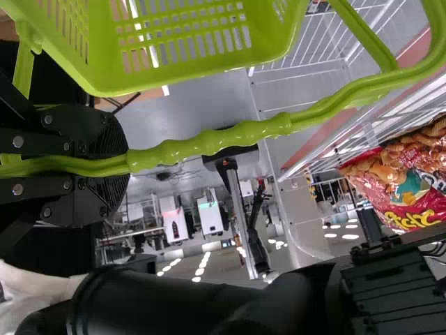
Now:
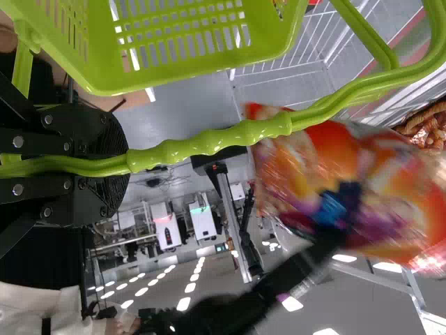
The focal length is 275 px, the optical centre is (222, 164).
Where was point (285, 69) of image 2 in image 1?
[304, 66]
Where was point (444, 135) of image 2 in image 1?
out of view
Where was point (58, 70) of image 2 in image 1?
hidden
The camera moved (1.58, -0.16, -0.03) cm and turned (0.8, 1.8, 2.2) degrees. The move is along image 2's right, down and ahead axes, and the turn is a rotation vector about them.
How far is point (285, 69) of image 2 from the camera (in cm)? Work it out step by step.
In image 1: (304, 66)
Lens distortion: small
Without the rotation = (304, 66) rotated by (-0.8, -1.8, -2.2) degrees = (291, 68)
Shift in x = 291 - 285 = 6 px, too small to triangulate
Depth by eye ~ 71.0 cm
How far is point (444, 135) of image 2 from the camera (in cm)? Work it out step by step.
In image 1: out of view, so can't triangulate
Depth by eye ~ 31.7 cm
